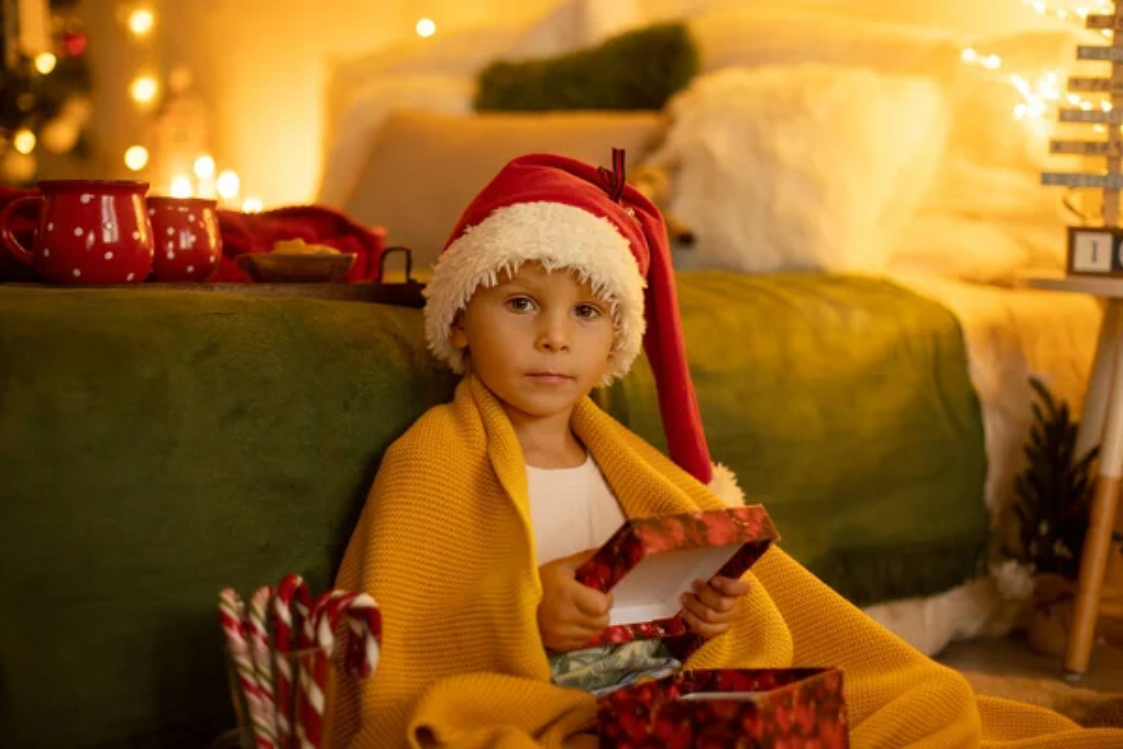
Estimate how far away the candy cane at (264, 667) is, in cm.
111.0
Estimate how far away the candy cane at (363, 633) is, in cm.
111.2
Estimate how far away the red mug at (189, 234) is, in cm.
154.6
